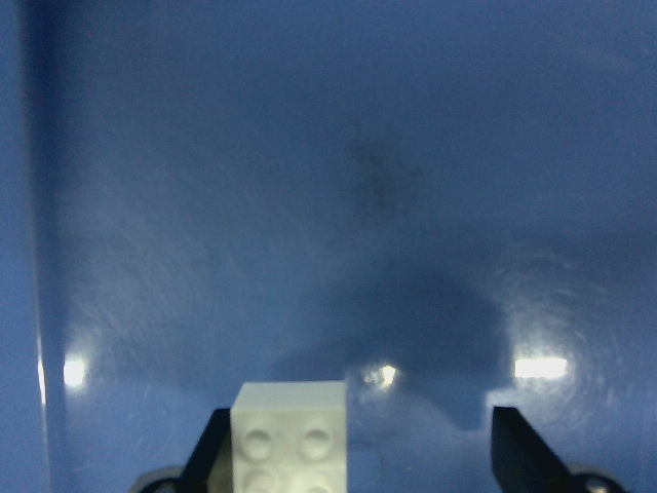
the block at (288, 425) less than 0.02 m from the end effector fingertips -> no
